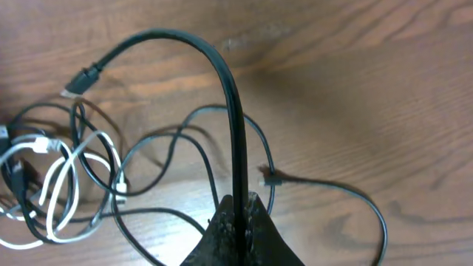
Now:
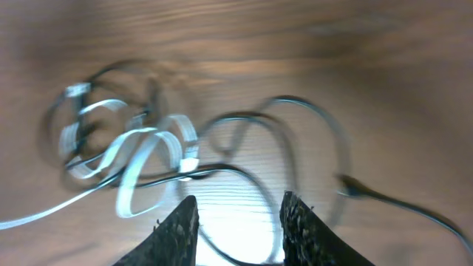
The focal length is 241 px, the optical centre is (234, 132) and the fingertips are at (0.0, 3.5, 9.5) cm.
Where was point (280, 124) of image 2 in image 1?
[204, 133]
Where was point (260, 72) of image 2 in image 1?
[183, 88]
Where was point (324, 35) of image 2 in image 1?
[235, 46]
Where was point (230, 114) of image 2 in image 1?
[158, 132]
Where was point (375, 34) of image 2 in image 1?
[279, 40]
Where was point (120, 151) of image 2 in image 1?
[52, 185]
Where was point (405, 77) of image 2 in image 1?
[308, 74]
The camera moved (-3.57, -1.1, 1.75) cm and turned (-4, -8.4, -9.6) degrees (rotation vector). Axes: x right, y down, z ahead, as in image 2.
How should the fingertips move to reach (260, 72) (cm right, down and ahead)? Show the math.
In image 1: (183, 88)
Lens distortion: small
Corrected for the turn = (183, 88) rotated by (4, 8.4, 9.6) degrees = (228, 66)
Disparity in x = 228 - 260 = -32 px
Pixels from centre = 228 - 234 = -6 px
Depth = (focal length × move right - pixels from centre × move ahead) / disparity = (241 × (-3.57) - (-6) × 1.75) / (-32) = (-860.37 - (-10.5)) / (-32) = -849.87 / (-32) = 26.6 cm
Right of the camera = (x - centre x) × depth / focal length = (260 - 234) × 26.6 / 241 = 2.9 cm
Down from the camera = (y - centre y) × depth / focal length = (72 - 132) × 26.6 / 241 = -6.6 cm
Offset = (right, down, depth) - fingertips = (2.9, -6.6, 26.6) - (0.0, 3.5, 9.5) = (2.9, -10.1, 17.1) cm
Between the fingers? no
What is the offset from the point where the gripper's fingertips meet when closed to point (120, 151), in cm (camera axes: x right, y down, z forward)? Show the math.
In image 1: (52, 185)
Lens distortion: small, but the point shifts too little to triangulate reliably
Depth ≈ 28.4 cm
Right of the camera ≈ -13.6 cm
Down from the camera ≈ 2.3 cm
Offset = (right, down, depth) - fingertips = (-13.6, 2.3, 28.4) - (0.0, 3.5, 9.5) = (-13.6, -1.2, 18.9) cm
Between the fingers? no
